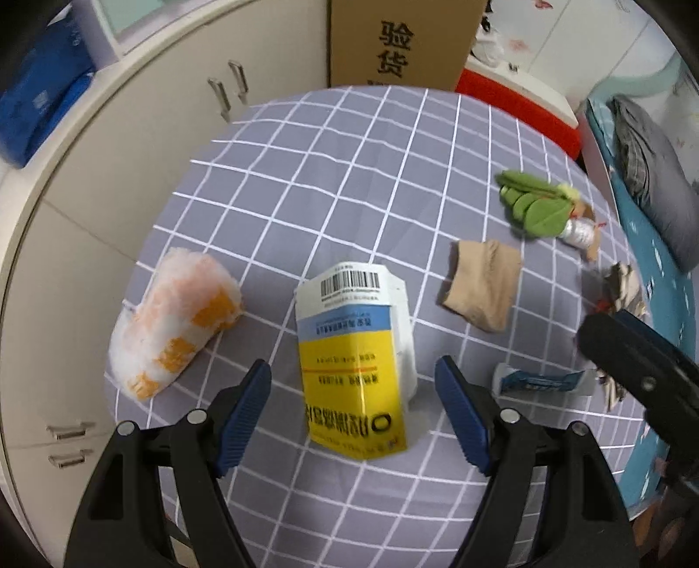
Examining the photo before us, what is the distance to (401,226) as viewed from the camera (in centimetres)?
18.6

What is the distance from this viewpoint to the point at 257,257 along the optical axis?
17.4 cm

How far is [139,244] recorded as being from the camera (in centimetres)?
36.2

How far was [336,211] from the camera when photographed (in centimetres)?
18.6

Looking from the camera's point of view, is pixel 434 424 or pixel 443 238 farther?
pixel 443 238

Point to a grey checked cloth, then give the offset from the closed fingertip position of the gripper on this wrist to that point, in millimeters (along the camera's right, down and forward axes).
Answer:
[350,175], offset (-1, -125, 64)

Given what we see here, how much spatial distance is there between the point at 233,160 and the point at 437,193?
0.173 m

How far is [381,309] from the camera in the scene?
0.410ft

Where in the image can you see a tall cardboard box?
(402, 44)

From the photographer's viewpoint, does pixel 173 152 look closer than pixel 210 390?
No

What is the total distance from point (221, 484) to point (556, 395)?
262mm

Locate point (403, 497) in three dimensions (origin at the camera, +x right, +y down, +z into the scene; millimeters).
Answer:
(34, 138, 139)

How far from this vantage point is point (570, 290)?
18.2 centimetres

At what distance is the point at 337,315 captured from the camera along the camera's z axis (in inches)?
4.92

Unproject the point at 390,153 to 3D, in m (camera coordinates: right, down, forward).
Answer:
(0.032, -0.116, 0.202)

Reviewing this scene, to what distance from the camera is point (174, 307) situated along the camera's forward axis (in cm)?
11.8

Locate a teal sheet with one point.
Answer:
[655, 271]

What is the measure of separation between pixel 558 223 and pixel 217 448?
25.8cm

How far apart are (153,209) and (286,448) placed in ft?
1.504

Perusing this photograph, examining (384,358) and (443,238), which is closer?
(384,358)
